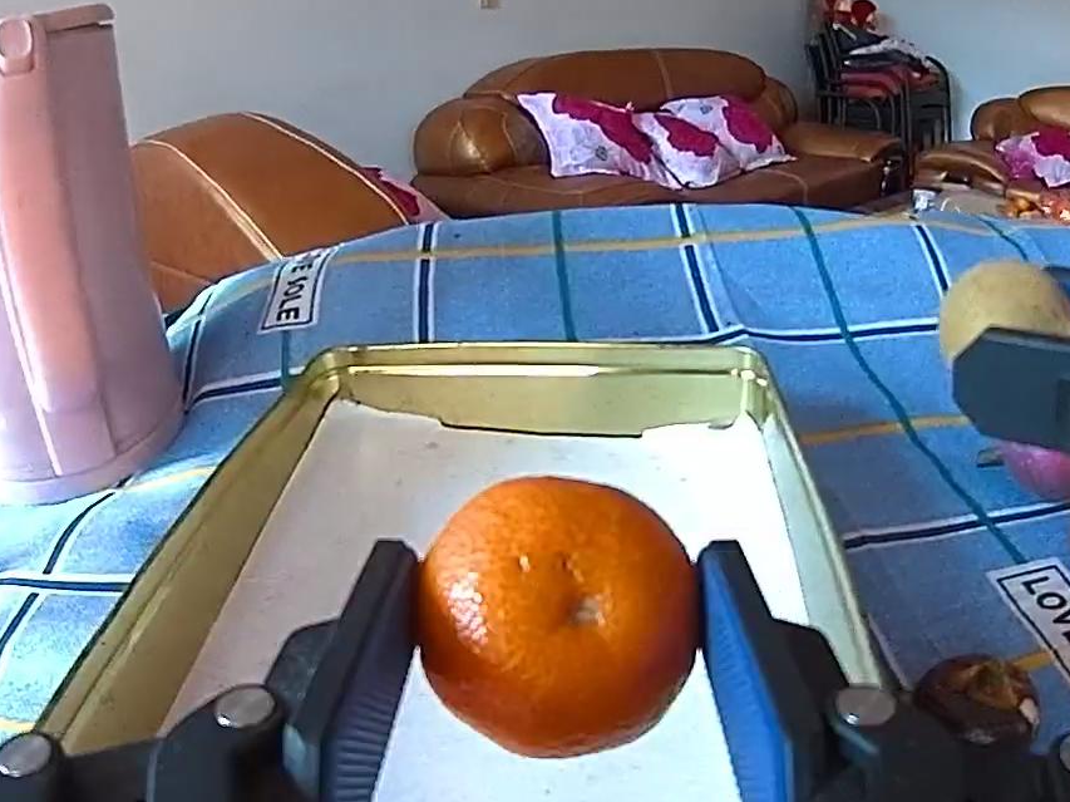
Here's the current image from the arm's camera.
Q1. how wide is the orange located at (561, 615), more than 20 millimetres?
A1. yes

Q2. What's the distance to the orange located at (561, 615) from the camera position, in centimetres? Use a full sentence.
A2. The range from the camera to the orange located at (561, 615) is 10.1 centimetres.

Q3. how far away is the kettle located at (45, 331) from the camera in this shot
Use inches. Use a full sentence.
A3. Looking through the camera, the kettle located at (45, 331) is about 9.6 inches away.

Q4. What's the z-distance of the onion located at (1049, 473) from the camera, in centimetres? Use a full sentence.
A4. From the viewpoint of this photo, the onion located at (1049, 473) is 26.3 centimetres away.

